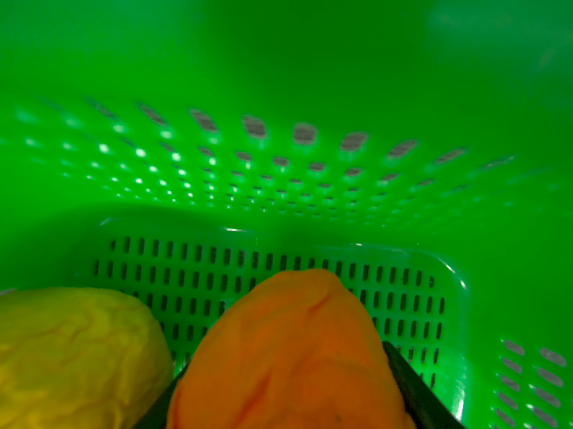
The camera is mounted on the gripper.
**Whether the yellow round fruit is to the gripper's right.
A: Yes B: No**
B

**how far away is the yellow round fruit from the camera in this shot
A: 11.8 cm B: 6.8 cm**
B

